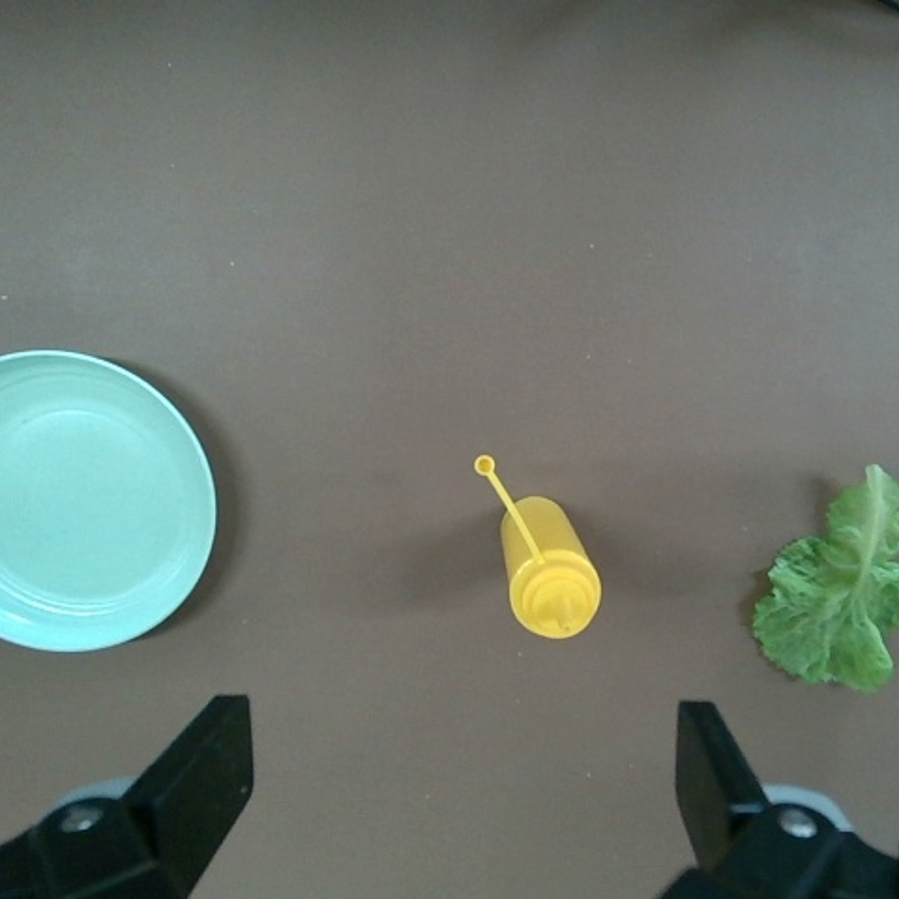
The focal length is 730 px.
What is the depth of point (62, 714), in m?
0.51
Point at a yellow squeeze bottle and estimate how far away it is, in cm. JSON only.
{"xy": [555, 581], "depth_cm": 36.3}
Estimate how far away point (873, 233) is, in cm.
49.8
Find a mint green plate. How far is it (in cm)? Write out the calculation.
Pixel: (68, 491)
Edges: (65, 353), (65, 650)
Size in the image = 650 - 353 = 297 px
Actual size: about 19.9 cm
Distance from the camera = focal length * actual size / size in the image = 730 * 19.9 / 297 = 48.9 cm
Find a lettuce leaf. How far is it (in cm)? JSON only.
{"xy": [841, 585], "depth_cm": 51.2}
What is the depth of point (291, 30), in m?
0.46
